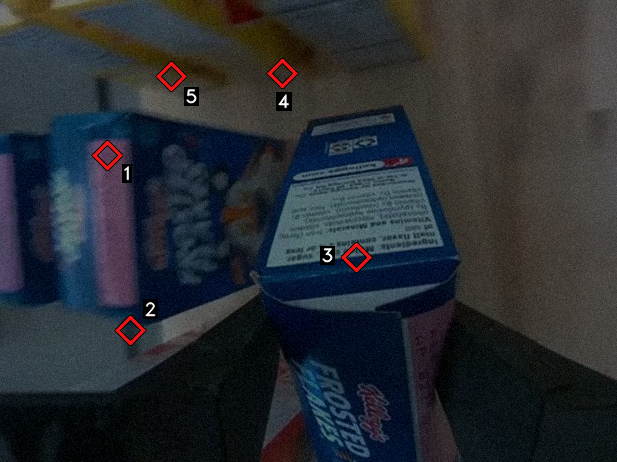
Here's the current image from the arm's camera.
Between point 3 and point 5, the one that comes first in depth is point 3.
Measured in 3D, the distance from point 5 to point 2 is 1567 millimeters.
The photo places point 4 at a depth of 224 millimeters.
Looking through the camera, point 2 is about 1591 millimeters away.
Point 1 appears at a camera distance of 133 millimeters.
